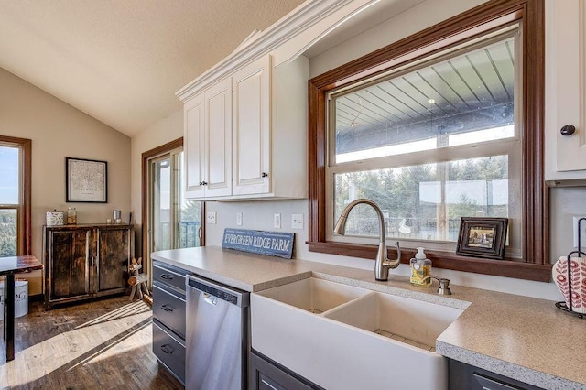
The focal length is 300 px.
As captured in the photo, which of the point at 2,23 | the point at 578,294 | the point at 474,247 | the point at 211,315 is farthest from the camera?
the point at 2,23

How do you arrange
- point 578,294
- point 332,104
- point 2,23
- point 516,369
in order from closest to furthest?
point 516,369, point 578,294, point 332,104, point 2,23

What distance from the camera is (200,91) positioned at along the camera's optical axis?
2.41m

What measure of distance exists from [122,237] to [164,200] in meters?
0.83

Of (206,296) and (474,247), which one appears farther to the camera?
(206,296)

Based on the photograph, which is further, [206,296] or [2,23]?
[2,23]

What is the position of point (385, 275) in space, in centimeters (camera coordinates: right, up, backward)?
(45, -39, -147)

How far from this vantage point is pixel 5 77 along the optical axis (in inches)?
150

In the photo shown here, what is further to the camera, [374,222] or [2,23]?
[2,23]

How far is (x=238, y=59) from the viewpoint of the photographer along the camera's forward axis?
201cm

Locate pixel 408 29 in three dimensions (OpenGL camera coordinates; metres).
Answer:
(0.61, 0.87, -1.60)

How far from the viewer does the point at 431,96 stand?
1.62 metres

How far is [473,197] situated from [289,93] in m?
1.23

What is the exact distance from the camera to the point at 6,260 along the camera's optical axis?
9.12 ft

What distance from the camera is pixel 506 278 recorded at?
125 centimetres

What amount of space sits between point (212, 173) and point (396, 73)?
4.68 feet

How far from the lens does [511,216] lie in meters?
1.32

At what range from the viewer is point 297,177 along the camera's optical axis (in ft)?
6.60

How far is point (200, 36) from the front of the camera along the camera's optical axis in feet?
7.61

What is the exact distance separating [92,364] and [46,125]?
3312 millimetres

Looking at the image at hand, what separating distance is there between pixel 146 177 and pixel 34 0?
2.28 m

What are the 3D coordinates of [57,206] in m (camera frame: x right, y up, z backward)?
(-3.21, -0.16, -4.11)

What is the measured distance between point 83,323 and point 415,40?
3.96 m
